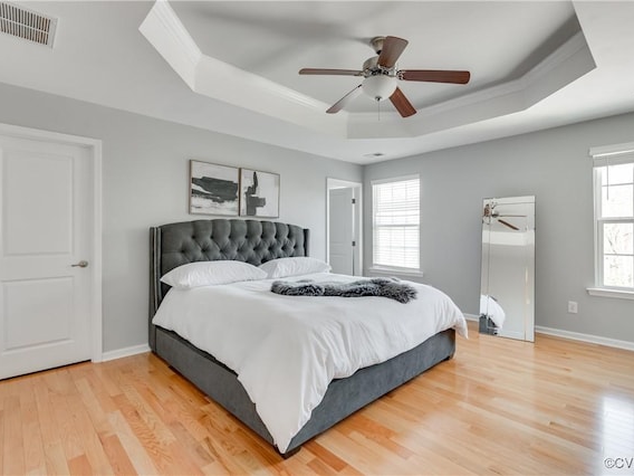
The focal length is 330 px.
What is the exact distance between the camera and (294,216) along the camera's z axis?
464cm

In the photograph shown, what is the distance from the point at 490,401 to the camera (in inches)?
91.0

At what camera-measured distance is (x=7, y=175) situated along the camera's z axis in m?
2.63

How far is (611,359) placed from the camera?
3070 mm

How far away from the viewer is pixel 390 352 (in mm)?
2220

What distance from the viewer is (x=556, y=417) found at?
211cm

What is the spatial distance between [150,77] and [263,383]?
7.76 ft

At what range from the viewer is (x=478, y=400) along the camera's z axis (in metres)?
2.33

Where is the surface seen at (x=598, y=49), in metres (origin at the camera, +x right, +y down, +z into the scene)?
(1.86, -1.24, 2.18)

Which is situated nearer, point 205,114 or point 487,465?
point 487,465

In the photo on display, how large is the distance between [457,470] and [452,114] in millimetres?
3385

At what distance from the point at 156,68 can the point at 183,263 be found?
1.75m

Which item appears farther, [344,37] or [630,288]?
[630,288]

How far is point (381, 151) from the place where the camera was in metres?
4.74

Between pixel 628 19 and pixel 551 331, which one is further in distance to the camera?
pixel 551 331

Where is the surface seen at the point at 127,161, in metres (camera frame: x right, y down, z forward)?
(-1.82, -0.73, 3.16)

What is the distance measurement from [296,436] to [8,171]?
2977 mm

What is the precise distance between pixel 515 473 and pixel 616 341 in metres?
2.75

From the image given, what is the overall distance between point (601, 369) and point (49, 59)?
4.92m

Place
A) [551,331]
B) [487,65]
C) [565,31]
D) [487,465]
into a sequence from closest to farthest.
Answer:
1. [487,465]
2. [565,31]
3. [487,65]
4. [551,331]

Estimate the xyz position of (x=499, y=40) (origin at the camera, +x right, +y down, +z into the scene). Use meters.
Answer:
(1.38, -1.49, 2.50)

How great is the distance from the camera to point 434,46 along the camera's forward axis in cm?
258

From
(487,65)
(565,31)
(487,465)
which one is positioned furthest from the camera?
(487,65)
